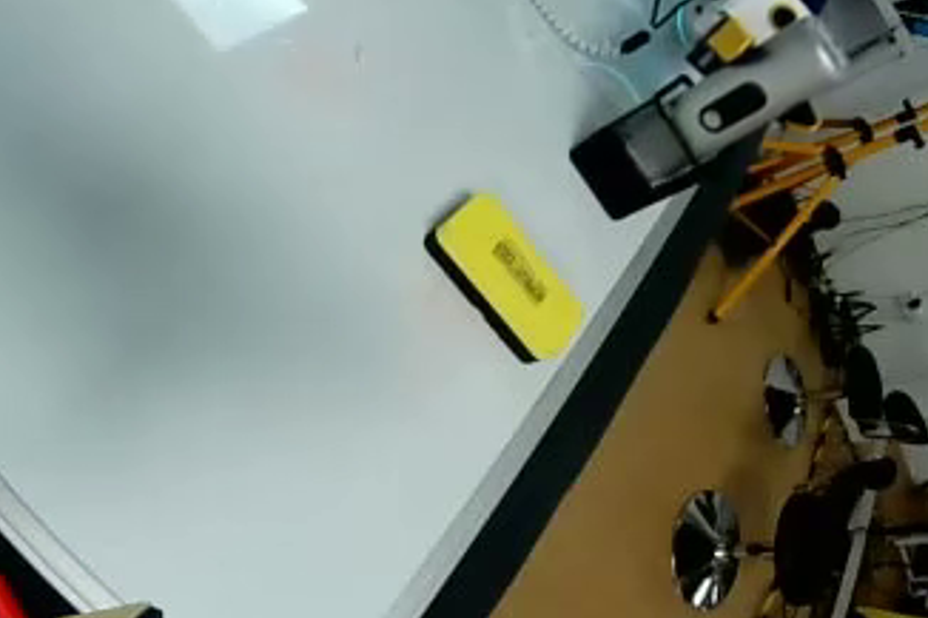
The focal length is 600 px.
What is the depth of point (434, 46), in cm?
40.4
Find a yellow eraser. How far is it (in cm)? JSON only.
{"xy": [479, 246], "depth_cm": 36.2}
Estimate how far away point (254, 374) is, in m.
0.286
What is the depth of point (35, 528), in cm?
20.3
